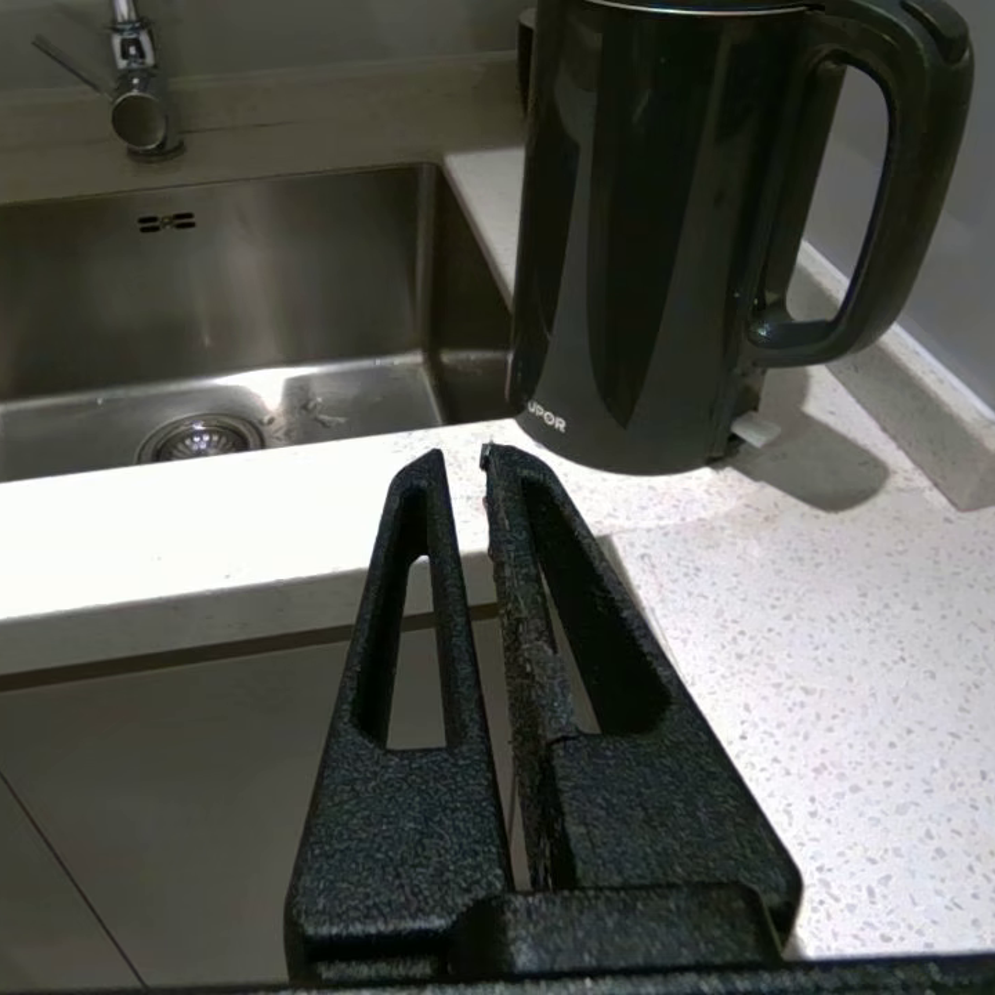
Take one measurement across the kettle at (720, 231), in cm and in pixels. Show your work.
Physical size ≈ 17.8 cm
Endpoints: (521, 216), (926, 247)
Size in pixels = √((926 - 521)² + (247 - 216)²) = 406 px
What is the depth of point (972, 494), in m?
0.44
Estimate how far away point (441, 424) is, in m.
0.88
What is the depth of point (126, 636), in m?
0.43
